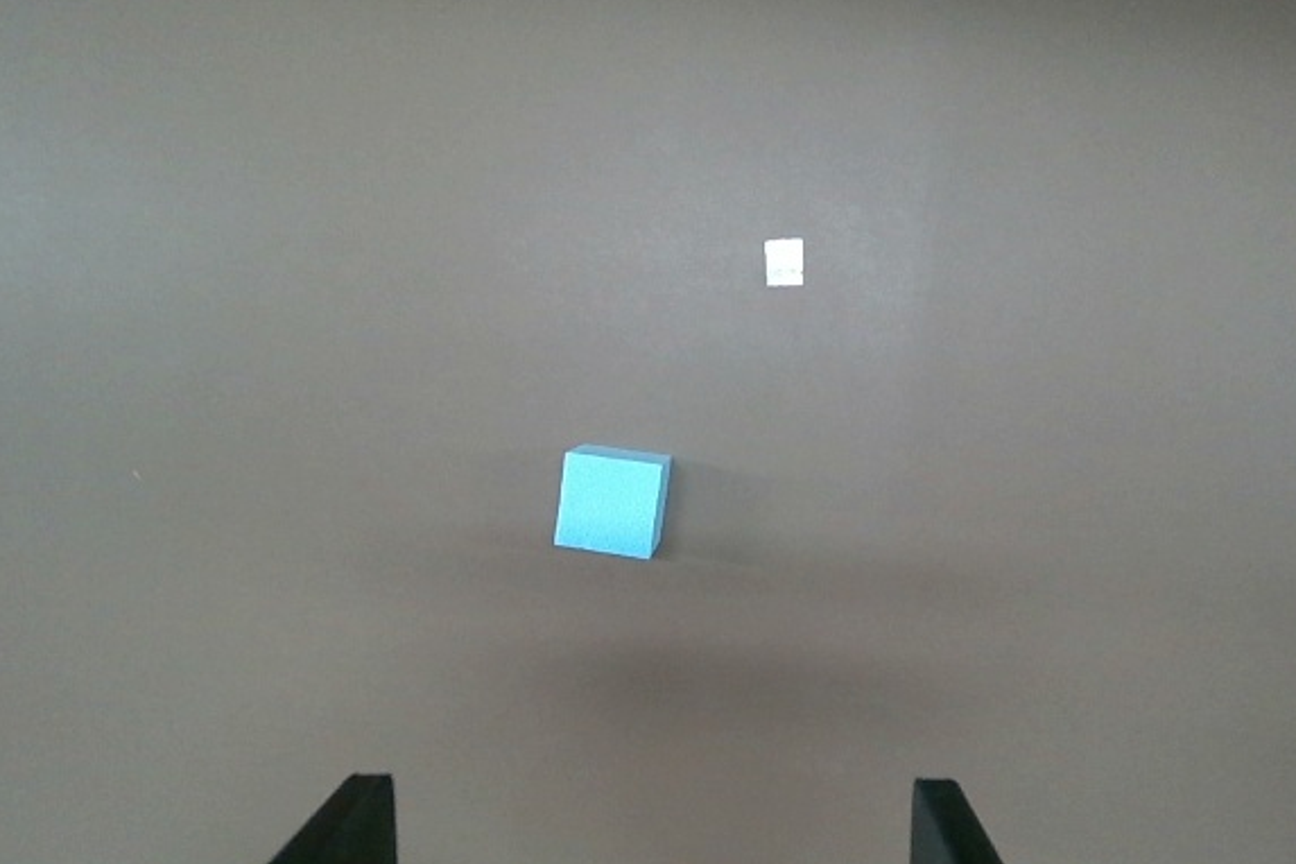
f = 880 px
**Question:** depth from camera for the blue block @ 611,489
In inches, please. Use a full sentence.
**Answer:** The blue block @ 611,489 sits 21.1 in from the camera.

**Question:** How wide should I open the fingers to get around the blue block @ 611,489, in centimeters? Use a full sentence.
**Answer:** The true width of the blue block @ 611,489 is 6.3 cm.

